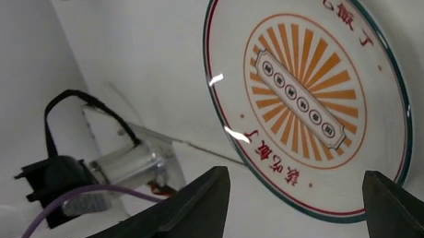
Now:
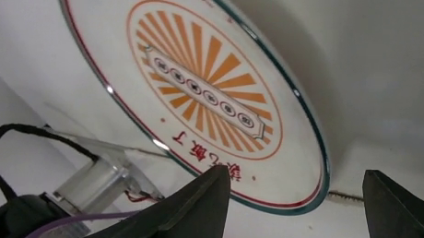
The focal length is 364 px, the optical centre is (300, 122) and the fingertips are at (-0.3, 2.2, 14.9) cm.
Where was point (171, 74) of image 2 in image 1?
[274, 77]
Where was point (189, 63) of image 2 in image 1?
[298, 71]
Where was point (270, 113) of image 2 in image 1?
[356, 128]
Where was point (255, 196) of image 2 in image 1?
[307, 202]
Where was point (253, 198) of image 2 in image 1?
[304, 203]
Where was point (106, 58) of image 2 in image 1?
[219, 53]
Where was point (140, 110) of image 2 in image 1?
[226, 103]
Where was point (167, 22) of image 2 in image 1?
[296, 34]
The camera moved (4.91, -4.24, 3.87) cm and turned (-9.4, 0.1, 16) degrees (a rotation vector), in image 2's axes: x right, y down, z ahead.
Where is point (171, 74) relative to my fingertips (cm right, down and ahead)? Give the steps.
Match in image 1: (274, 77)
Lens distortion: small
Corrected for the turn = (274, 77) rotated by (9.4, -0.1, -16) degrees = (252, 25)
Shift in x = 252 - 171 = 81 px
Pixels from centre = 252 - 300 = -48 px
Depth = (focal length × move right - pixels from centre × move ahead) / shift = (364 × 4.91 - (-48) × 3.87) / 81 = (1787.24 - (-185.76)) / 81 = 1973 / 81 = 24.4 cm
Right of the camera = (x - centre x) × depth / focal length = (171 - 300) × 24.4 / 364 = -8.6 cm
Down from the camera = (y - centre y) × depth / focal length = (74 - 122) × 24.4 / 364 = -3.2 cm
Offset = (right, down, depth) - fingertips = (-8.6, -3.2, 24.4) - (-0.3, 2.2, 14.9) = (-8.3, -5.4, 9.5) cm
Between the fingers? no
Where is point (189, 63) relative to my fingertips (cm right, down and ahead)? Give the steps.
Match in image 1: (298, 71)
Lens distortion: small
Corrected for the turn = (298, 71) rotated by (9.4, -0.1, -16) degrees = (274, 12)
Shift in x = 274 - 189 = 85 px
Pixels from centre = 274 - 300 = -26 px
Depth = (focal length × move right - pixels from centre × move ahead) / shift = (364 × 4.91 - (-26) × 3.87) / 85 = (1787.24 - (-100.62)) / 85 = 1887.86 / 85 = 22.2 cm
Right of the camera = (x - centre x) × depth / focal length = (189 - 300) × 22.2 / 364 = -6.8 cm
Down from the camera = (y - centre y) × depth / focal length = (63 - 122) × 22.2 / 364 = -3.6 cm
Offset = (right, down, depth) - fingertips = (-6.8, -3.6, 22.2) - (-0.3, 2.2, 14.9) = (-6.5, -5.8, 7.3) cm
Between the fingers? no
